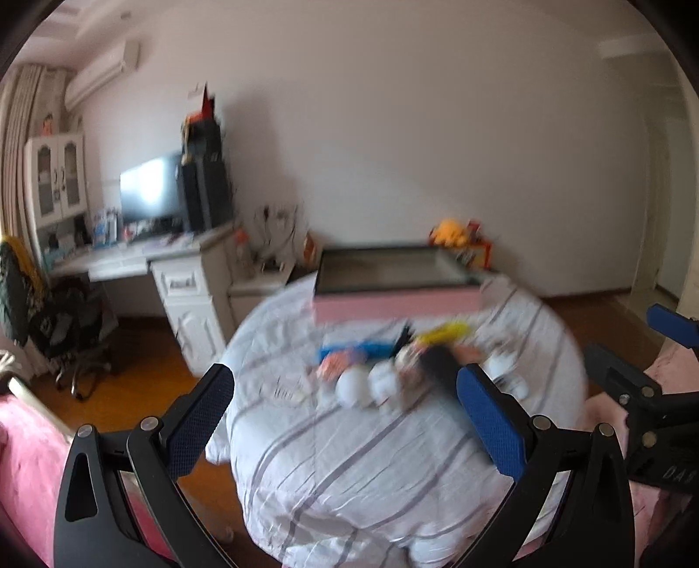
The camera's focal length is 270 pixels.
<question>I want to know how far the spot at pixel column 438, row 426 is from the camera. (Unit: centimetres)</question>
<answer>Looks like 23.3 cm.</answer>
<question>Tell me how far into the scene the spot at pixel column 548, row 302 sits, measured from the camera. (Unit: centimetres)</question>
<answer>Depth: 172.1 cm.</answer>
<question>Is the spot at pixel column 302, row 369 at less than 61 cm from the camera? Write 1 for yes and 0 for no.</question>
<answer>1</answer>
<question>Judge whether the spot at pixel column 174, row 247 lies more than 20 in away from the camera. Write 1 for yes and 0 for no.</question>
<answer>1</answer>
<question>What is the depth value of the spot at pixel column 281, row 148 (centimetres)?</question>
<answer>Maybe 133.3 cm.</answer>
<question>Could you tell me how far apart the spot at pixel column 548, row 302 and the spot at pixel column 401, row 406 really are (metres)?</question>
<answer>Looks like 2.167 m.</answer>
